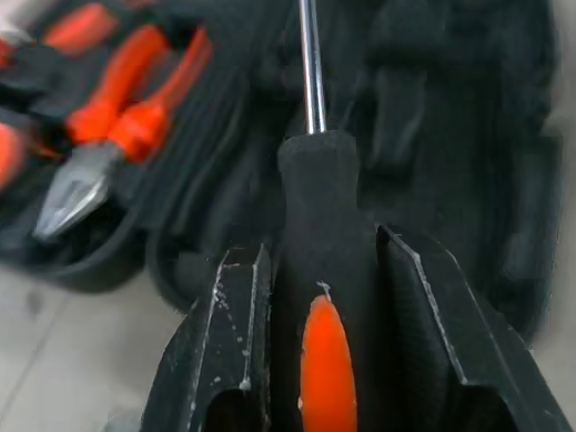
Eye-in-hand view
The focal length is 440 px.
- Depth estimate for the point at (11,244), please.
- roughly 19.4cm
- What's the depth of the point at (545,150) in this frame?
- roughly 17.2cm
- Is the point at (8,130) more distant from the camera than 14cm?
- yes
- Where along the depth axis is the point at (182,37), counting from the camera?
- roughly 25.7cm
